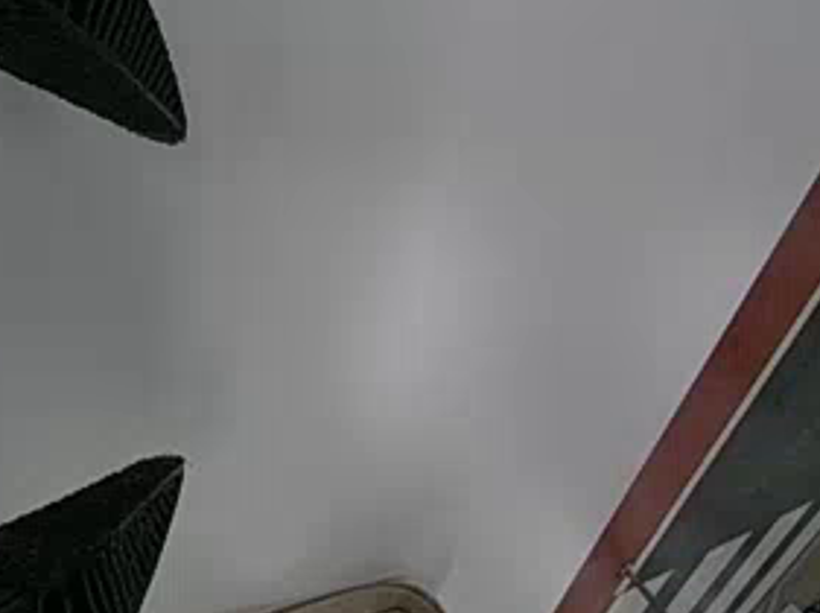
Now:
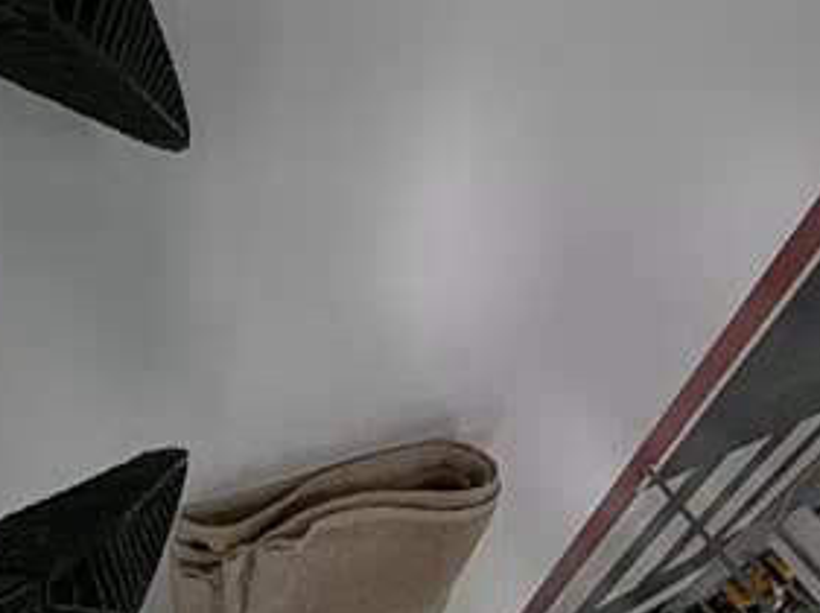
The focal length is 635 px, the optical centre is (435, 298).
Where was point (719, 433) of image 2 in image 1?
[698, 529]
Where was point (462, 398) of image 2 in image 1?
[384, 531]
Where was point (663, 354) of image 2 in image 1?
[590, 478]
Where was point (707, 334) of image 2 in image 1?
[633, 456]
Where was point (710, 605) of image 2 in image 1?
out of view
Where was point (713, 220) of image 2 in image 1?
[619, 358]
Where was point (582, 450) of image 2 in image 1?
[518, 573]
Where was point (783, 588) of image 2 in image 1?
out of view
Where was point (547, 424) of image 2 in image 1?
[476, 550]
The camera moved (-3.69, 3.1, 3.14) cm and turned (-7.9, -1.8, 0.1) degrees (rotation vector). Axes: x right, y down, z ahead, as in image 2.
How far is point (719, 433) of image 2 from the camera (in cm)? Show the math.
In image 1: (698, 529)
Lens distortion: small
Corrected for the turn = (698, 529) rotated by (7.9, 1.8, -0.1) degrees = (711, 436)
Disparity in x = 711 - 719 = -8 px, too small to triangulate
Depth by eye ≈ 379.1 cm
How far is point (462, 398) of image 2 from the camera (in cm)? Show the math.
In image 1: (384, 531)
Lens distortion: small
Corrected for the turn = (384, 531) rotated by (7.9, 1.8, -0.1) degrees = (406, 436)
Disparity in x = 406 - 462 = -56 px
Pixels from centre = 406 - 435 = -29 px
Depth = (focal length * move right - pixels from centre * move ahead) / disparity = (635 * (-3.69) - (-29) * 3.14) / (-56) = (-2343.15 - (-91.06)) / (-56) = -2252.09 / (-56) = 40.2 cm
